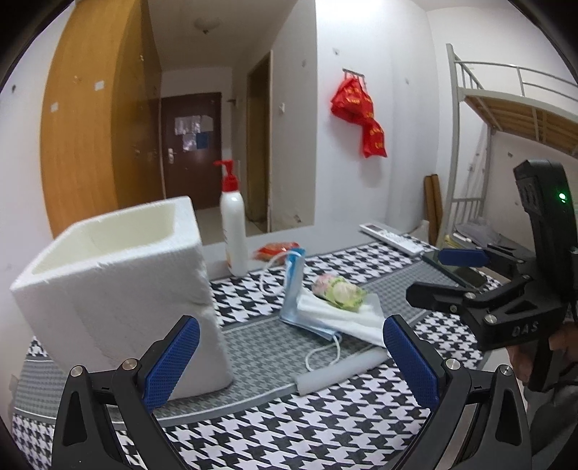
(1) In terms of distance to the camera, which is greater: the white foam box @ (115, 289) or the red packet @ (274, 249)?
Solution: The red packet is further.
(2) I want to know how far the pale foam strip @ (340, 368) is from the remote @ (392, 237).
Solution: It comes to 38.9 cm.
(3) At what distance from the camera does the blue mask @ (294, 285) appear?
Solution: 27.6 cm or so.
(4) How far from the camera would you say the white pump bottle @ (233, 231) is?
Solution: I'd say 34.5 cm.
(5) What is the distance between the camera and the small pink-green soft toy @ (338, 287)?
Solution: Close to 29.3 cm.
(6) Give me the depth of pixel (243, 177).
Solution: I'd estimate 291.6 cm.
